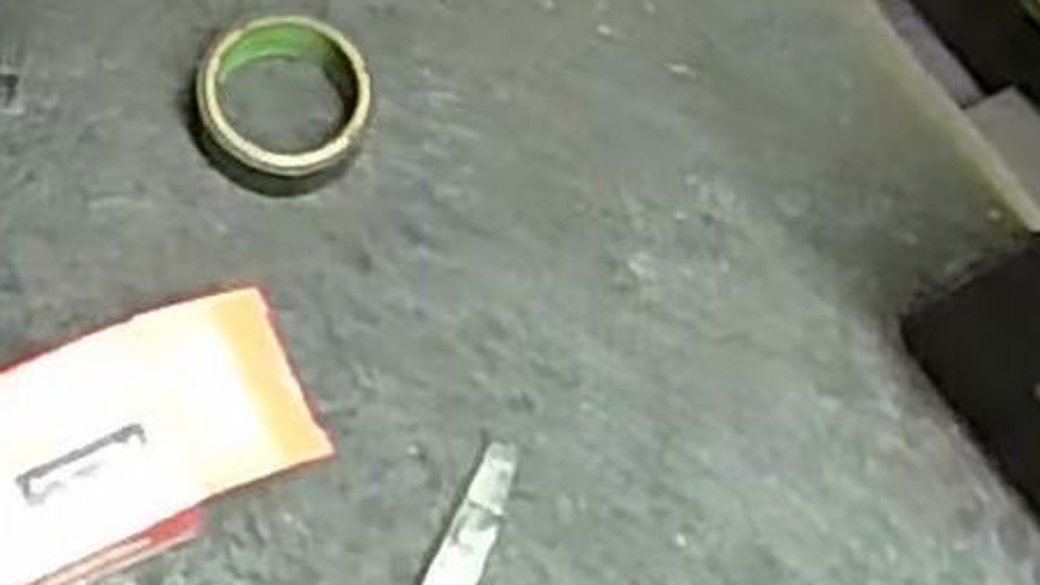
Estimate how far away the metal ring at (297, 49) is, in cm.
39.7
